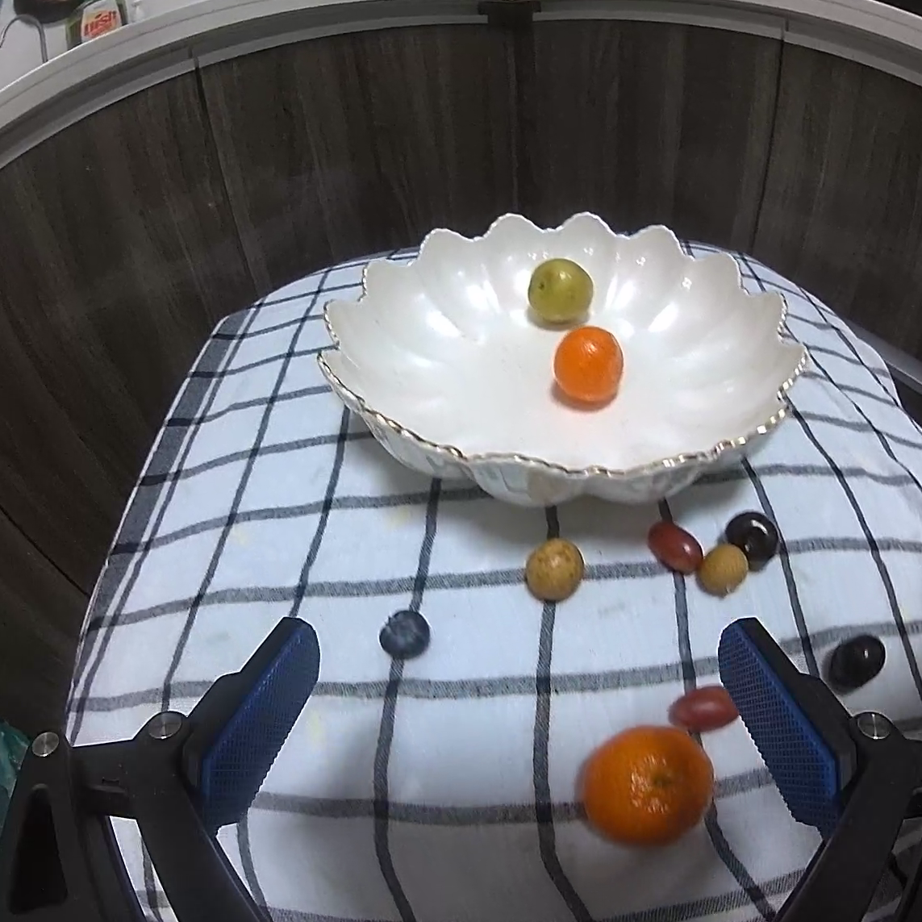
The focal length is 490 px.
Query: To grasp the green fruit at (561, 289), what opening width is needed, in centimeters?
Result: 4.7 centimeters
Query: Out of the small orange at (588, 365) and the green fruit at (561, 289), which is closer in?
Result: the small orange
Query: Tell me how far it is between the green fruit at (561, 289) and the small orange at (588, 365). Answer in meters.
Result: 0.089 meters
